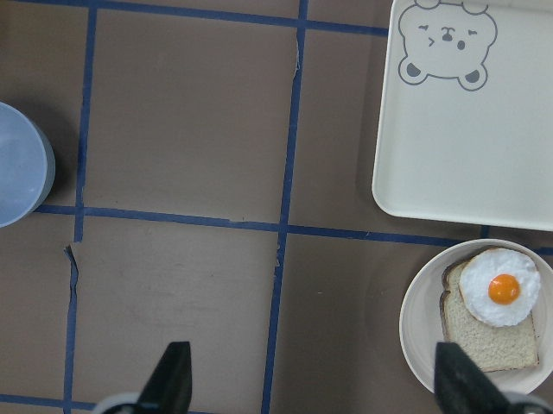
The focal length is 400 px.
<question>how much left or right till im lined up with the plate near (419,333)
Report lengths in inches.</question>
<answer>right: 6.0</answer>
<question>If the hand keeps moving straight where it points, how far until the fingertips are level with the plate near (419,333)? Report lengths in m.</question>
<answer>0.307</answer>
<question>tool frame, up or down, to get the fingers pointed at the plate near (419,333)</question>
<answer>down</answer>
